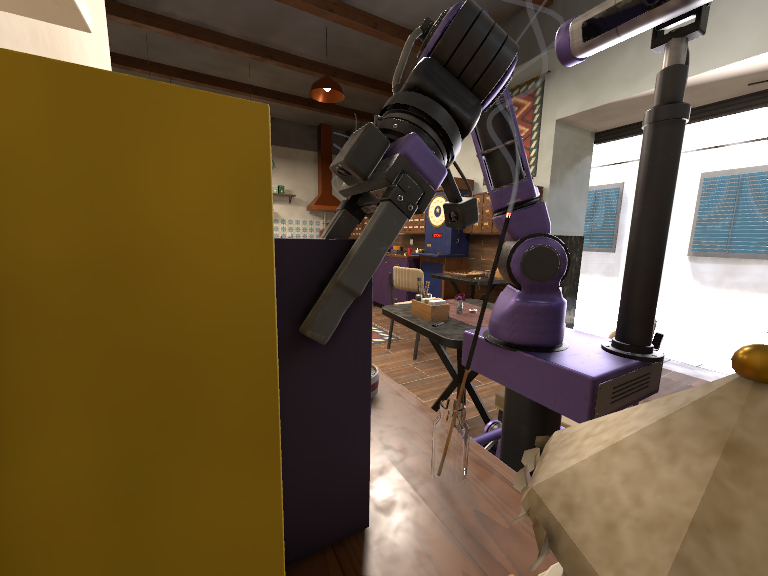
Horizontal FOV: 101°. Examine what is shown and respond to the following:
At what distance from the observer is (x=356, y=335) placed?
0.234 m

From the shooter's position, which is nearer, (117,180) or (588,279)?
(117,180)

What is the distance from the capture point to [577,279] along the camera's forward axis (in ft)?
11.625

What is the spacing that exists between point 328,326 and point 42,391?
0.122 meters

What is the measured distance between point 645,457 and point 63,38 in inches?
44.28

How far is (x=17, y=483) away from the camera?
93 mm

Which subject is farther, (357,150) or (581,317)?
(581,317)

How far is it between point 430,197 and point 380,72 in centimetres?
523.7

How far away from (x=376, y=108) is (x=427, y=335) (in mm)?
5608

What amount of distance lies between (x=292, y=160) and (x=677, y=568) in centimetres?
735.0

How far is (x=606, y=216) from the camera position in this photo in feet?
24.801

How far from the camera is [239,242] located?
113 mm

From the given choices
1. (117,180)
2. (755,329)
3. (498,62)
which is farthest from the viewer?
(755,329)

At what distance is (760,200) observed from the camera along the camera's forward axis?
216.20 inches

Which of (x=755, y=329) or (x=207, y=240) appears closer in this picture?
(x=207, y=240)

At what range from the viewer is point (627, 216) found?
7249mm

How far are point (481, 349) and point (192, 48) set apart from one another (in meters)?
5.310

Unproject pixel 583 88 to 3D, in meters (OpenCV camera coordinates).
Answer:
(1.734, -1.734, 2.771)

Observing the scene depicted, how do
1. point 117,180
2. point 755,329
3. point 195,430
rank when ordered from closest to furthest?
point 117,180 < point 195,430 < point 755,329

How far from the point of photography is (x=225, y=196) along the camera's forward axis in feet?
0.357

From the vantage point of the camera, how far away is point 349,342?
0.762ft

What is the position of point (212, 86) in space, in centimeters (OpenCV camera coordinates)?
(-255.4, -300.0, 474.8)

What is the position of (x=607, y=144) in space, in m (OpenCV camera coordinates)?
(5.390, -3.460, 7.690)
